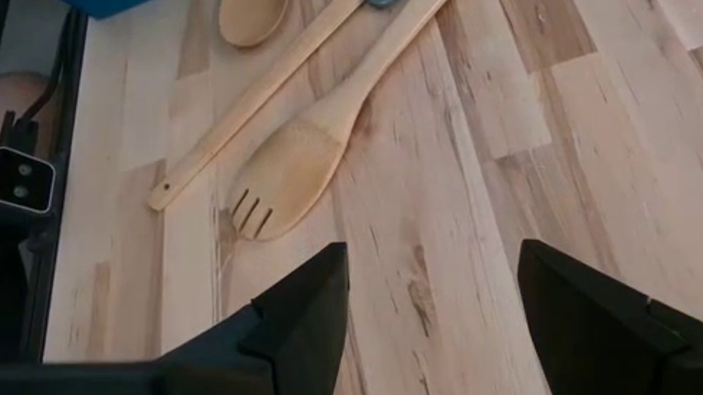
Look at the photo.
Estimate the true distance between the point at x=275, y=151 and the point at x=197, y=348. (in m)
0.260 m
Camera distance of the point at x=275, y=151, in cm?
31.6 cm
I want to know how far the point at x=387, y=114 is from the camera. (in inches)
12.0 in
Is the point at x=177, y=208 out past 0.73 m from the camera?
no
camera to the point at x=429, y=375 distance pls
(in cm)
24.3 cm
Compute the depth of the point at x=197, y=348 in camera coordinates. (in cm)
6.3 cm
